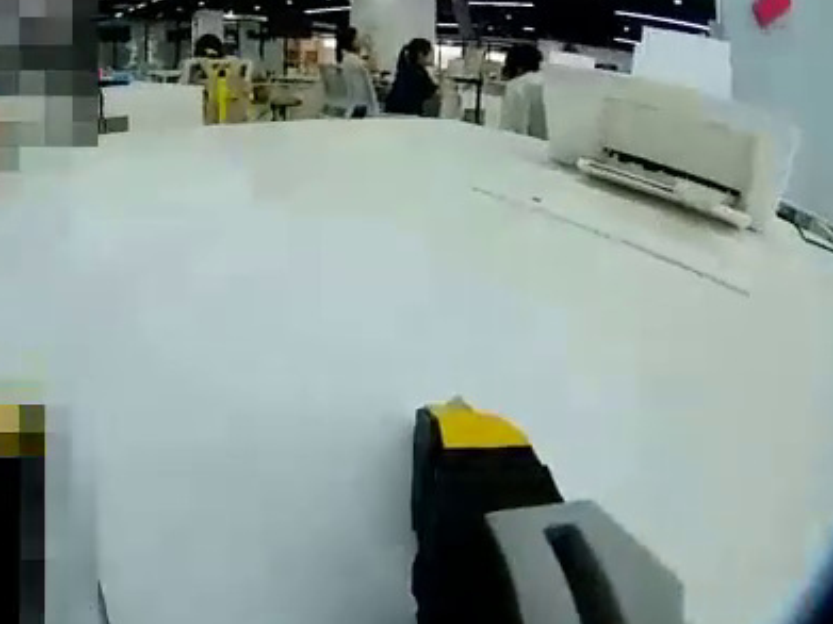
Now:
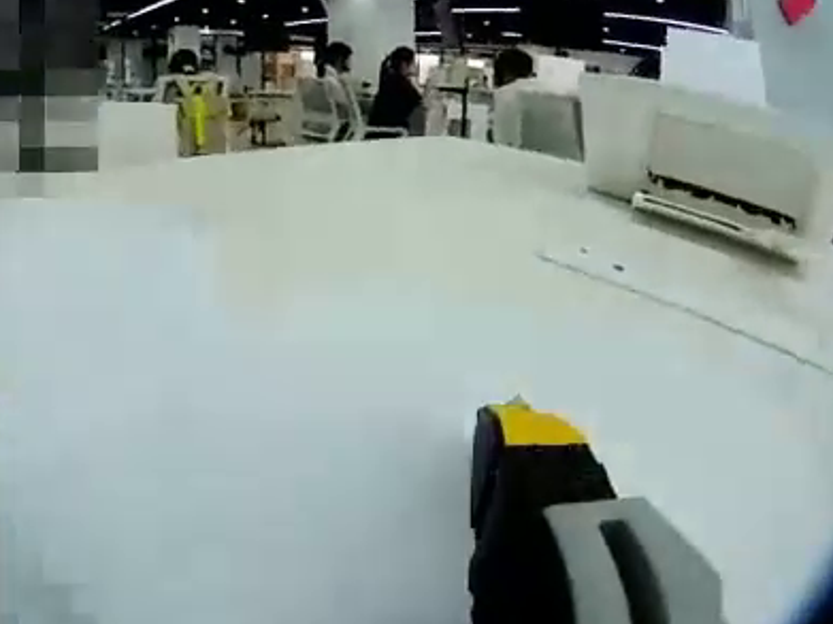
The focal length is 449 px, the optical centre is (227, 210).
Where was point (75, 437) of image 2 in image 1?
[185, 234]
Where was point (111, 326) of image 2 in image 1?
[193, 200]
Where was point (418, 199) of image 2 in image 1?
[399, 156]
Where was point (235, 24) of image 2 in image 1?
[259, 10]
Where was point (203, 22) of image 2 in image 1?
[227, 7]
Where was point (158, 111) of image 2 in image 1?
[185, 93]
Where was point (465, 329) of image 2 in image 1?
[403, 211]
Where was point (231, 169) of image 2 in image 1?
[258, 133]
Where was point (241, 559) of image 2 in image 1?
[272, 266]
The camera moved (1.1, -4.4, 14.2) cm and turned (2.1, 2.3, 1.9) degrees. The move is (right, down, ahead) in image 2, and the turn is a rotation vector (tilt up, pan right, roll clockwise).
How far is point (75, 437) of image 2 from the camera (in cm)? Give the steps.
Match in image 1: (185, 234)
Lens distortion: too large to triangulate
Depth by eye ≈ 11.7 cm
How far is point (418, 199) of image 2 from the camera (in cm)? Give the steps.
Match in image 1: (399, 156)
Lens distortion: too large to triangulate
Depth by eye ≈ 39.0 cm
